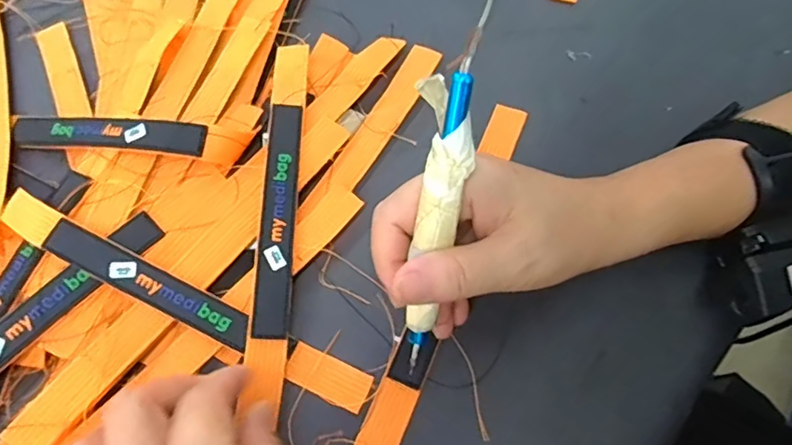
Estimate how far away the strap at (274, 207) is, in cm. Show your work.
Edges: (299, 44), (259, 402)
Real span across the view ~ 20.2 cm
Span in pixels = sqrt((299 - 259)**2 + (402 - 44)**2) = 360 px
Focal length ~ 540 px
Depth = focal length * real span / span in pixels = 540 * 20.2 / 360 = 30.3 cm
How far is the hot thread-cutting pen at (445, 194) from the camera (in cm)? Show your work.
Edges: (471, 57), (410, 368)
Real span across the view ~ 13.8 cm
Span in pixels = sqrt((471 - 410)**2 + (368 - 57)**2) = 317 px
Depth = focal length * real span / span in pixels = 540 * 13.8 / 317 = 23.5 cm
